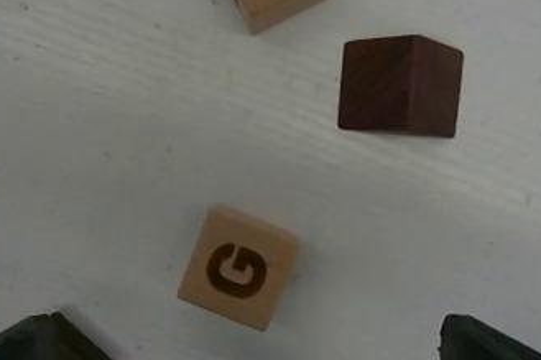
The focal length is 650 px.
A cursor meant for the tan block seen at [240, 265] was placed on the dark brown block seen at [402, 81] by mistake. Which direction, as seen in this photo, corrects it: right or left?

left

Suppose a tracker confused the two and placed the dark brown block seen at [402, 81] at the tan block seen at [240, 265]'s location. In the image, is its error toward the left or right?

left

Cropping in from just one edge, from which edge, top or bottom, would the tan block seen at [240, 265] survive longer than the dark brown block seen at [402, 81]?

top

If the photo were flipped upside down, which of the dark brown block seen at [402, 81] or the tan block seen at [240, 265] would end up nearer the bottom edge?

the dark brown block

